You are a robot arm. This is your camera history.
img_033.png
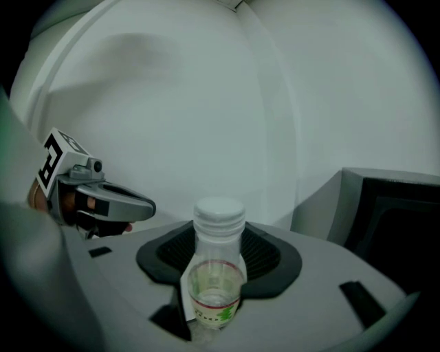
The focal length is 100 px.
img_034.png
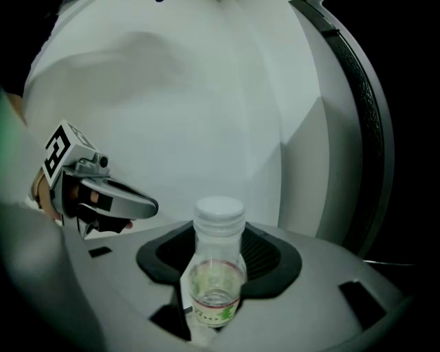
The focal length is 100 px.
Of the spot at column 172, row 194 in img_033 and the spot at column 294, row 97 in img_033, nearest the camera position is the spot at column 172, row 194 in img_033.
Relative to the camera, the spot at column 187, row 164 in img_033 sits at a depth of 30 centimeters.
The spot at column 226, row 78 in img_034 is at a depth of 38 centimeters.
